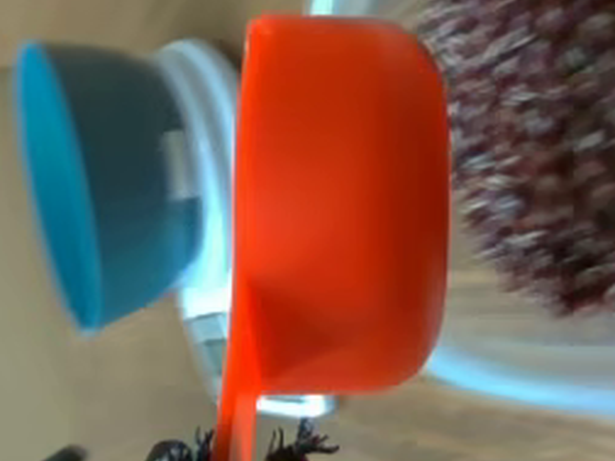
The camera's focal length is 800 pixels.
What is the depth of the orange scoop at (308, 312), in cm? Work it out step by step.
Physical span: about 2.5 cm
Edges: (233, 307), (437, 323)
Apparent span = sqrt((437 - 233)^2 + (323 - 307)^2) = 205 px
Depth = focal length * physical span / apparent span = 800 * 2.5 / 205 = 9.8 cm
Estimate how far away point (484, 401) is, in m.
0.29
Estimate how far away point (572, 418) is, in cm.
25.5
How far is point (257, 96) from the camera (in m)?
0.10
